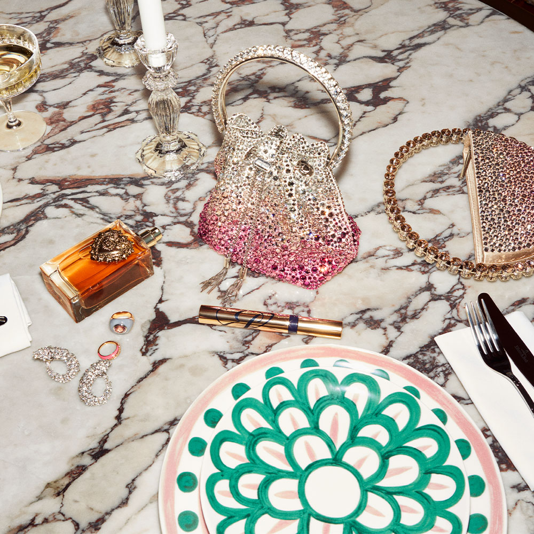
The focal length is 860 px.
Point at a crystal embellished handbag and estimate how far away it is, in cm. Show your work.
Location: (277, 191)
Edge pixels: (271, 46), (281, 279)
Apparent span = √((281 - 271)² + (279 - 46)²) = 233 px
Real span ≈ 22.0 cm
Depth = focal length · real span / apparent span = 860 · 22.0 / 233 = 81.2 cm
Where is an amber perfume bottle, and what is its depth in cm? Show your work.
Location: (100, 268)
Edge pixels: (54, 295), (161, 233)
Apparent span = √((161 - 54)² + (295 - 233)²) = 124 px
Real span ≈ 11.5 cm
Depth = focal length · real span / apparent span = 860 · 11.5 / 124 = 79.8 cm
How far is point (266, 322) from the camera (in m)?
0.785
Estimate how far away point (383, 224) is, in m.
0.882
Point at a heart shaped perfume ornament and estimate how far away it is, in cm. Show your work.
Location: (111, 246)
Edge pixels: (91, 249), (132, 244)
Apparent span = √((132 - 91)² + (249 - 244)²) = 41 px
Real span ≈ 3.9 cm
Depth = focal length · real span / apparent span = 860 · 3.9 / 41 = 81.8 cm
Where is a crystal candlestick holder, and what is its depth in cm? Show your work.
Location: (166, 116)
Edge pixels: (141, 35), (174, 179)
Apparent span = √((174 - 141)² + (179 - 35)²) = 148 px
Real span ≈ 15.9 cm
Depth = focal length · real span / apparent span = 860 · 15.9 / 148 = 92.4 cm
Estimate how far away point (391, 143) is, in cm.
95.6
